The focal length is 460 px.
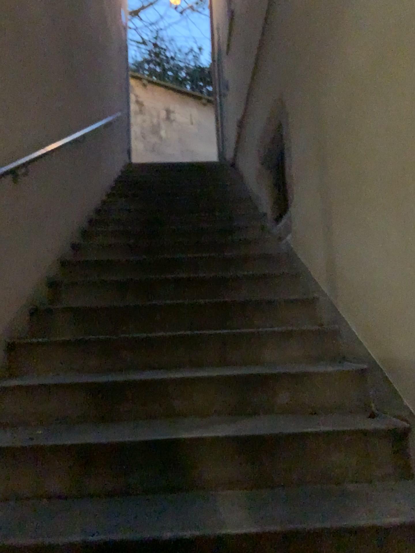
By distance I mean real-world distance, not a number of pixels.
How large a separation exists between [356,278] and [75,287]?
1.73 m

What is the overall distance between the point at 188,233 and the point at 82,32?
6.26 ft

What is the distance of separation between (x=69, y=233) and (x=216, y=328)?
1.62 meters

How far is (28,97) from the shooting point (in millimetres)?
2744

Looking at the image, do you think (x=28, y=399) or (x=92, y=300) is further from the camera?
(x=92, y=300)

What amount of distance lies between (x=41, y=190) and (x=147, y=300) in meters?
0.93

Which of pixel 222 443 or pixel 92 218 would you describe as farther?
pixel 92 218

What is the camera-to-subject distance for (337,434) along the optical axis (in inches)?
63.2

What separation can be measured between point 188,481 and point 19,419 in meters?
0.74

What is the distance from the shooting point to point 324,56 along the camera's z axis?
2.26 m

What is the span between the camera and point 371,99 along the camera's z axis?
1762 mm

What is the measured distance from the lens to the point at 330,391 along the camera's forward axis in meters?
1.94

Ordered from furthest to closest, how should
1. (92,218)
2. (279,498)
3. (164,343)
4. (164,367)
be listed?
1. (92,218)
2. (164,343)
3. (164,367)
4. (279,498)

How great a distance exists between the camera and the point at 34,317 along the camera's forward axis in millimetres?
2572

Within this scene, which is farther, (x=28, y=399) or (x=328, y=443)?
(x=28, y=399)

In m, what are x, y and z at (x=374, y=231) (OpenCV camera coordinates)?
(0.66, -0.16, 1.84)

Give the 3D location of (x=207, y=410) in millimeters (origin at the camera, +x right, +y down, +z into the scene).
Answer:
(4, 567, 1876)

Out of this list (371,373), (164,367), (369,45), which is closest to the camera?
(369,45)

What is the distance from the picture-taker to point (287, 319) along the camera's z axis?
254 cm

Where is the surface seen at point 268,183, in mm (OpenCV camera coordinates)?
(569, -805, 4293)

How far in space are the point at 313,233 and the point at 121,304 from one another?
119 cm

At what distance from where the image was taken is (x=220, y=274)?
10.3 feet

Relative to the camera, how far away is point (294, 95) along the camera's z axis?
2.90 meters
